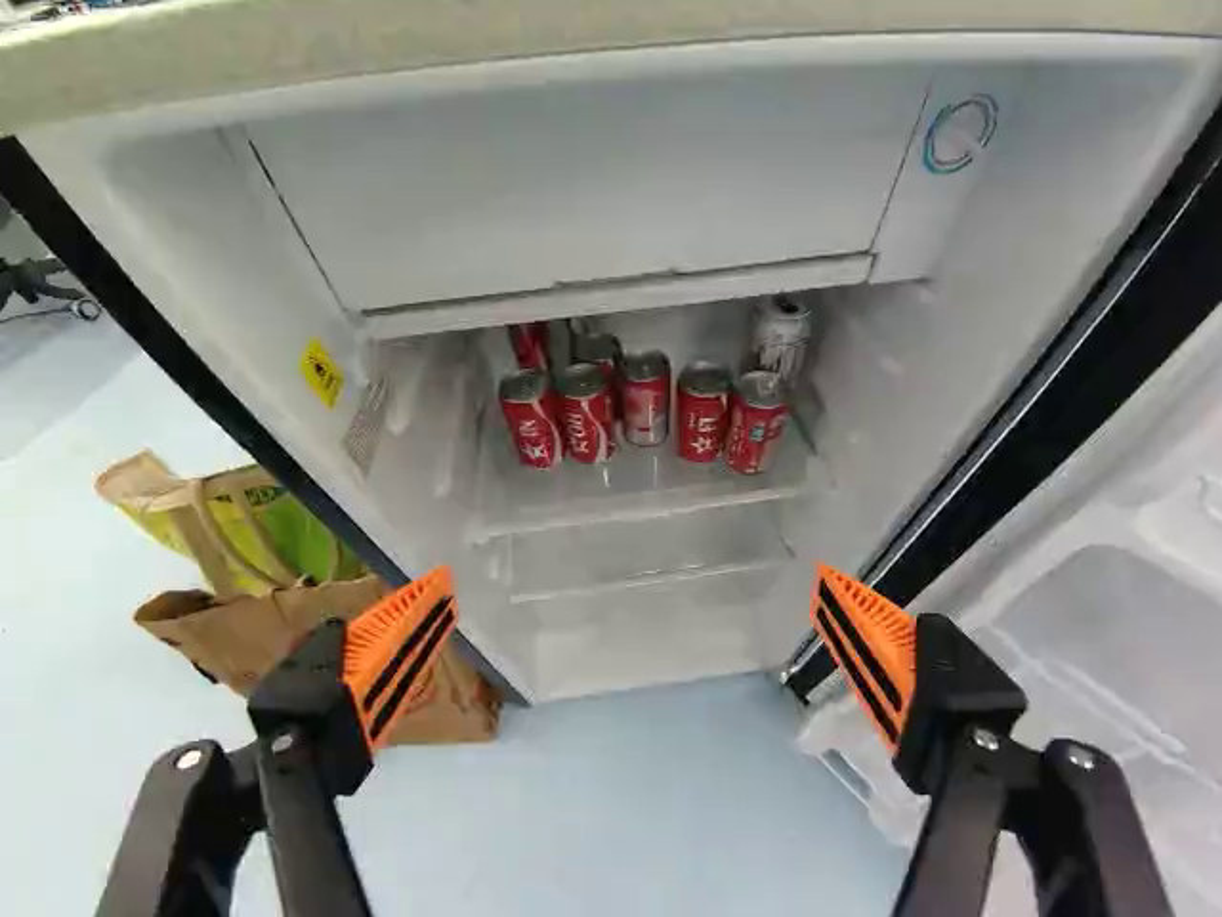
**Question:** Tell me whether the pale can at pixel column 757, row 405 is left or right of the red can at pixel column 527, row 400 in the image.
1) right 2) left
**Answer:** 1)

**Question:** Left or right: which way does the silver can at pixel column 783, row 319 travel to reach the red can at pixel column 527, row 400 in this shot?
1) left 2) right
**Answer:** 1)

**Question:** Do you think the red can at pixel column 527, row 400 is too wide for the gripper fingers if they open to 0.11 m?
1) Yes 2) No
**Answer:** 2)

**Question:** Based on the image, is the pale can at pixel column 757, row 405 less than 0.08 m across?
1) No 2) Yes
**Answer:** 2)

